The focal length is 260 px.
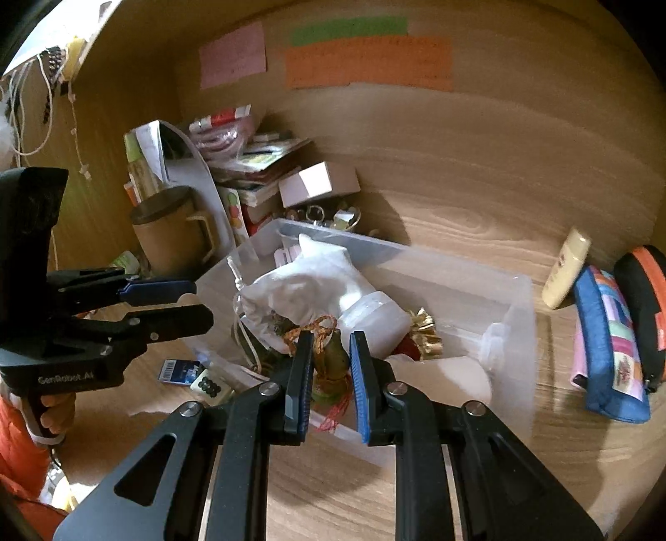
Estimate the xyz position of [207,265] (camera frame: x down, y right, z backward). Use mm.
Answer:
(-17, -164, -324)

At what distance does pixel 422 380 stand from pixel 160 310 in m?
0.150

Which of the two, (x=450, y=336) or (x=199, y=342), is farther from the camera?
(x=450, y=336)

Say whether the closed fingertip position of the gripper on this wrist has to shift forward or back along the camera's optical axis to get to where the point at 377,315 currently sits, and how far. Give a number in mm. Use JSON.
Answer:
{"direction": "forward", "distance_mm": 36}

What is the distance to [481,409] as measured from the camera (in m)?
0.062

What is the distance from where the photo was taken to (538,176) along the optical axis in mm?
194

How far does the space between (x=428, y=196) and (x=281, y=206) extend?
0.600 feet

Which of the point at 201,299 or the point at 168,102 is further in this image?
the point at 168,102

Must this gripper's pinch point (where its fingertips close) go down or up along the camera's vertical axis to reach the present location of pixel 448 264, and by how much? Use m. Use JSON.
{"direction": "up", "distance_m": 0.048}

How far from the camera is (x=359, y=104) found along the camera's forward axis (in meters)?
0.250

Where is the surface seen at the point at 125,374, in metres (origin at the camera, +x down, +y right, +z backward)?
(0.106, -0.225, -0.204)

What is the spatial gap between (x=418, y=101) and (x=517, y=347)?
0.253 metres

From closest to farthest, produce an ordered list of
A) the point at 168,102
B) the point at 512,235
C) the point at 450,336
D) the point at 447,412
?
the point at 447,412 → the point at 450,336 → the point at 512,235 → the point at 168,102

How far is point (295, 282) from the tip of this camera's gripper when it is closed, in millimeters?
58

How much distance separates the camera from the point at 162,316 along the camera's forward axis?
118 mm

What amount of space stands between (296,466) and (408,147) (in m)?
0.326

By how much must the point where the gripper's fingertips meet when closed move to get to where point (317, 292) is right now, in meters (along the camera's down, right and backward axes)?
(-0.027, -0.009, -0.049)

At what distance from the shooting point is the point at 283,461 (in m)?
0.152

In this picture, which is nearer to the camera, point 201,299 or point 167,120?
point 201,299

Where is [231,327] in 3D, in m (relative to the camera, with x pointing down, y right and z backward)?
(0.049, -0.095, -0.237)

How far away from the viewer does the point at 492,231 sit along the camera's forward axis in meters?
0.263

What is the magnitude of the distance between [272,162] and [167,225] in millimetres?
141

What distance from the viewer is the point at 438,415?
0.068 m

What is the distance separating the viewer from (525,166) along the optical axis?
0.648 ft

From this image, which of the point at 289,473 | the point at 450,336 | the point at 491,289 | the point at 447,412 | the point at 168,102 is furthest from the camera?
the point at 168,102

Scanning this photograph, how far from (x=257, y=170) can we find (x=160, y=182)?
0.621 ft

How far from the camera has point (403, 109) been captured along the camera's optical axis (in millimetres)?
231
